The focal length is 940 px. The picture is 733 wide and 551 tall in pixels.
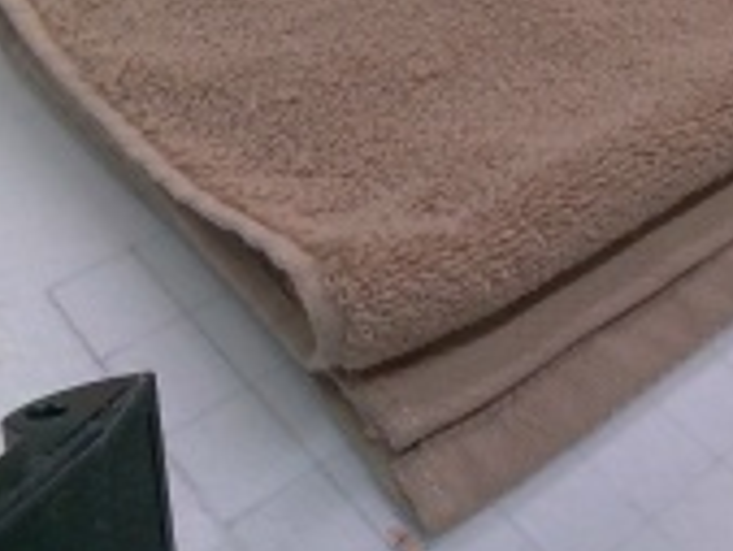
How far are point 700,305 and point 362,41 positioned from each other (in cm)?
10.0

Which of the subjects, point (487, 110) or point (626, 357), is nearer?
point (626, 357)

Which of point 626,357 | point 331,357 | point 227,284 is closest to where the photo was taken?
point 331,357

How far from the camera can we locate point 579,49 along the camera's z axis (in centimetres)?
22.3

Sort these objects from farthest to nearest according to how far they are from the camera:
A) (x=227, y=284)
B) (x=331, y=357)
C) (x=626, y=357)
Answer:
(x=227, y=284)
(x=626, y=357)
(x=331, y=357)

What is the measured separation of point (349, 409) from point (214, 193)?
49 millimetres

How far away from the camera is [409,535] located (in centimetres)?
16.2

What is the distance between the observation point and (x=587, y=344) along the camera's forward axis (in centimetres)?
18.6

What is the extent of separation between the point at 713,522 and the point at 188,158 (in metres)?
0.12

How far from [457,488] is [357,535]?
0.02 m

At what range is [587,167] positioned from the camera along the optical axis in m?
0.18

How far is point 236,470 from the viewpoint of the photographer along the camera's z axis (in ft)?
0.57

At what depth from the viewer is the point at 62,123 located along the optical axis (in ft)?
0.80

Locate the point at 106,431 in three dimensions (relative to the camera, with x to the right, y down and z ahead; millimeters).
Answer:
(-23, 14, 88)

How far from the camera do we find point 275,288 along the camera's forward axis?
17.8 centimetres

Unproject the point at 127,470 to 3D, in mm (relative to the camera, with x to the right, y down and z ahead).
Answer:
(-23, 19, 93)

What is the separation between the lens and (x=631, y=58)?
217 millimetres

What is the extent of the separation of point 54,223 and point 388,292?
0.310 feet

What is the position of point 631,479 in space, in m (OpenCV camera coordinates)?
(0.049, 0.038, 0.167)

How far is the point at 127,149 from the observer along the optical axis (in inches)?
8.01

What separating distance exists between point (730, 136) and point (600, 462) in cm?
7.5

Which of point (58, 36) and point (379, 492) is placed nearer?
point (379, 492)

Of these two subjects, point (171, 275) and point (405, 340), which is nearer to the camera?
point (405, 340)
